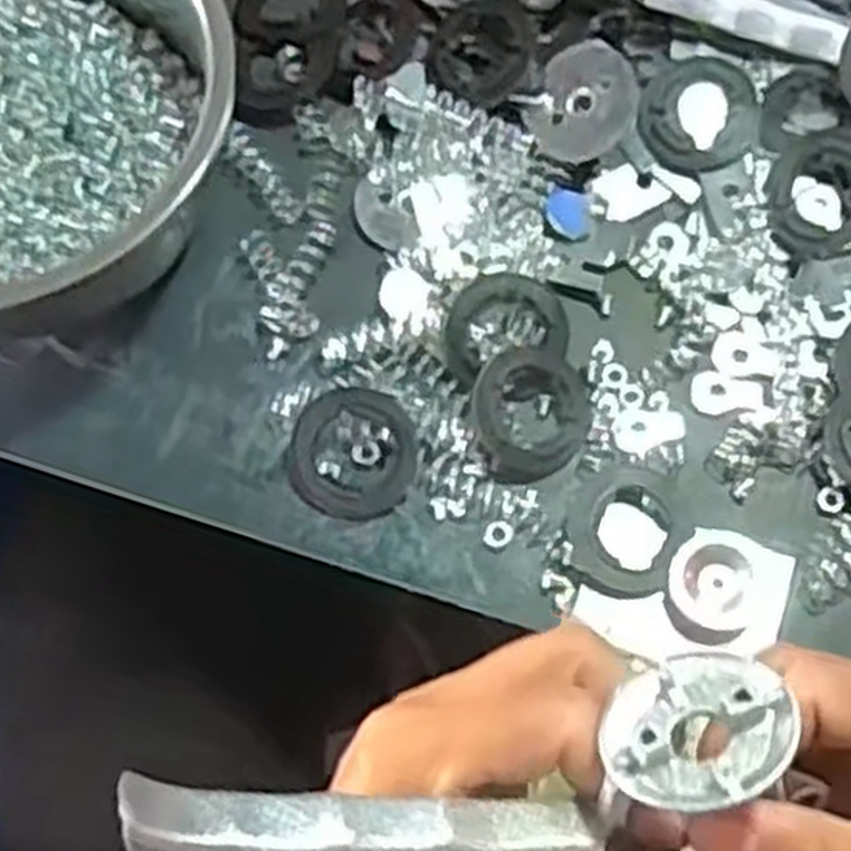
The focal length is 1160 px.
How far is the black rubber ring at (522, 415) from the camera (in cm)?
44.4
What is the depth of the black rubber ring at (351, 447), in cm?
43.6
